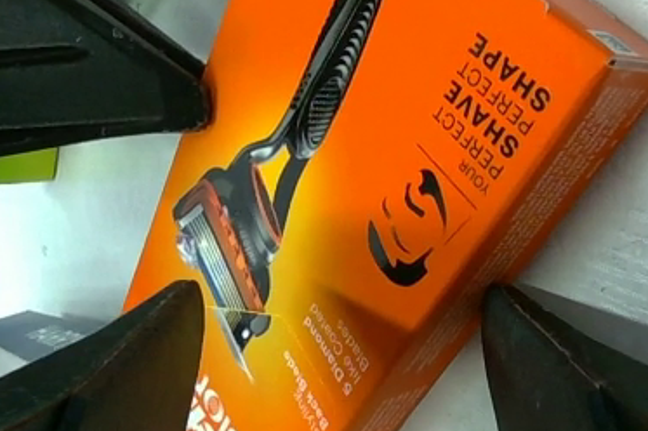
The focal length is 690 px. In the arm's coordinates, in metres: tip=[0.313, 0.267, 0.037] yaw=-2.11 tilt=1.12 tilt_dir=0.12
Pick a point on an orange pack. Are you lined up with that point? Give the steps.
Orange pack: pixel (424, 94)
Going straight down, the gripper lands at: (351, 283)
Error right in the picture ≈ 0.023 m
Error up in the picture ≈ 0.040 m
Picture right, in the arm's axes = (cos(yaw), sin(yaw)) = (cos(-2.11), sin(-2.11)) = (-0.513, -0.858)
Picture up, in the arm's axes = (-sin(yaw), cos(yaw)) = (0.858, -0.513)
Move = error right × picture right + error up × picture up = 0.023 × (-0.513, -0.858) + 0.040 × (0.858, -0.513) = (0.023, -0.040) m
Target = tip + move = (0.313, 0.267) + (0.023, -0.040) = (0.336, 0.227) m
Distance to move = √(0.023² + (-0.040)²) = 0.046 m
Lined up (within 0.02 m)? 0.046 ≥ 0.02, so no
